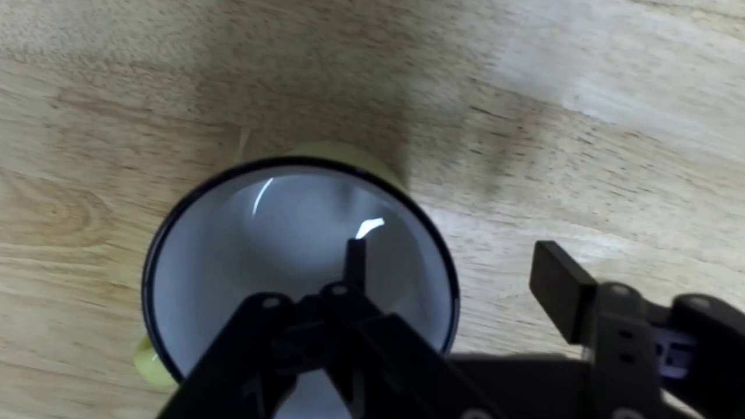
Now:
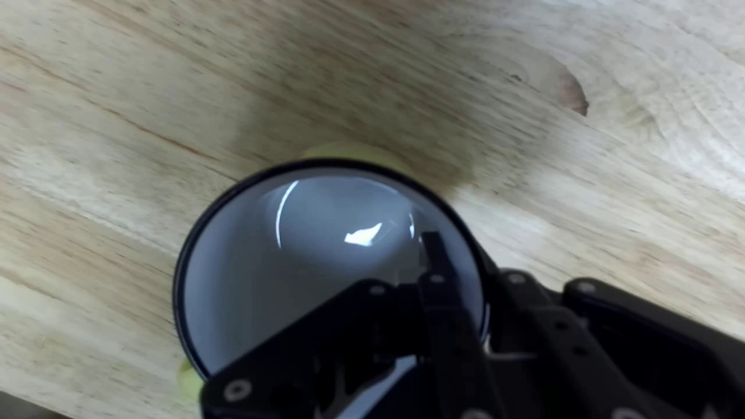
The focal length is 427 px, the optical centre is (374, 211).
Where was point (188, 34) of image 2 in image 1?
hidden
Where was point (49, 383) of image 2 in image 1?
out of view
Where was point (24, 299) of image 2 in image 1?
out of view
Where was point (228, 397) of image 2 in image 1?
on the gripper
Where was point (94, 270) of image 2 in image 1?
out of view
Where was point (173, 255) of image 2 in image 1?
out of view
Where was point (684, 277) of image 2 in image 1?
out of view
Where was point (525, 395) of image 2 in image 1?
on the gripper
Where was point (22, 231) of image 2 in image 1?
out of view
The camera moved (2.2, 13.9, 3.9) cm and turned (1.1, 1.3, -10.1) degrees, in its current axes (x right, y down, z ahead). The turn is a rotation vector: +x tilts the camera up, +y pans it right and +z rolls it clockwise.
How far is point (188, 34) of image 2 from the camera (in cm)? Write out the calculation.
In image 1: hidden, so can't triangulate
Depth by eye ≈ 18.9 cm
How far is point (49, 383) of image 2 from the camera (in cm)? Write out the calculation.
In image 1: out of view, so can't triangulate
Depth by eye ≈ 24.1 cm
